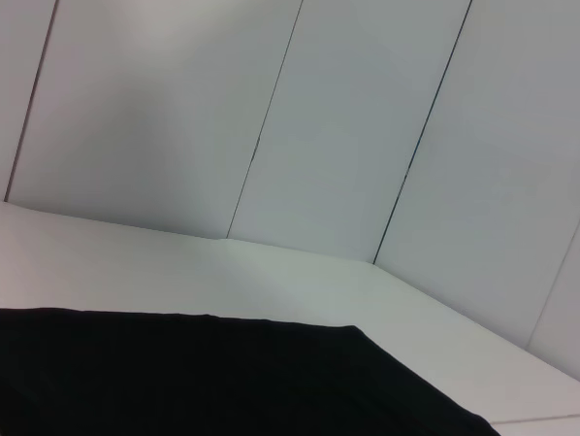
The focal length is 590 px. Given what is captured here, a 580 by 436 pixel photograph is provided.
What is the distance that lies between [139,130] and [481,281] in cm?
68.3

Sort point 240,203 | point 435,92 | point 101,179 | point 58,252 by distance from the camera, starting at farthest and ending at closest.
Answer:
point 435,92 > point 240,203 > point 101,179 > point 58,252

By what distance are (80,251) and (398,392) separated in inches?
17.28

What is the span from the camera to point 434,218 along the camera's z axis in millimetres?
1237

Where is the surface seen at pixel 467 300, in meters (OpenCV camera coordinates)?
(0.342, 0.159, 1.147)

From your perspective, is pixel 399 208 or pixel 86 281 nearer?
pixel 86 281

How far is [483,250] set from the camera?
113.8cm

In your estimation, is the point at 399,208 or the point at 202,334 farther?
the point at 399,208

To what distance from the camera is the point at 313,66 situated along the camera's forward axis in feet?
3.566

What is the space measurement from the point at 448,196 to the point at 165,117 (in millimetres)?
598

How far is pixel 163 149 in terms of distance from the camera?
38.59 inches

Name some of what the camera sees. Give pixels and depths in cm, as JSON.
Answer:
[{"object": "pale wall panels", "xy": [346, 127], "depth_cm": 117.4}]

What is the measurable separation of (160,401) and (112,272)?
11.51 inches

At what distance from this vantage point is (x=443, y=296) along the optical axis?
119.1 centimetres

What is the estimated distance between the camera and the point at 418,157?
50.84 inches

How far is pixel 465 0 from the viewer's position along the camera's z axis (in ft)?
4.031

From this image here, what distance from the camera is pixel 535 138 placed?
1088mm

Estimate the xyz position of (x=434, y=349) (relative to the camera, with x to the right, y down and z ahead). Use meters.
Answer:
(0.209, 0.190, 0.865)
